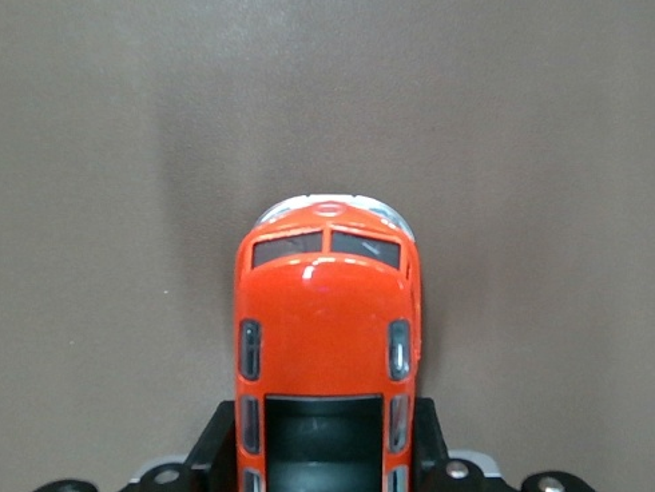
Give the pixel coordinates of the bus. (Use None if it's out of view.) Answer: (x=329, y=305)
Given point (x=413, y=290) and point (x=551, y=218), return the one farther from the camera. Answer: point (x=551, y=218)
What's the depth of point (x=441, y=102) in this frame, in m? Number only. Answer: 0.159
